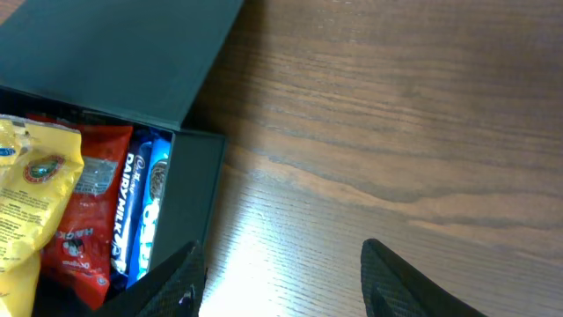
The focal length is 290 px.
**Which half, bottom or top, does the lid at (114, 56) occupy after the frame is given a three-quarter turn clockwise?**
bottom

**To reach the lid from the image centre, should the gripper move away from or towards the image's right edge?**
away from

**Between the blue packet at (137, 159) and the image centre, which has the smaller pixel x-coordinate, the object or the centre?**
the object

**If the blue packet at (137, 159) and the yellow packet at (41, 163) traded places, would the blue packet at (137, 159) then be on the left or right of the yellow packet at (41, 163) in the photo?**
left

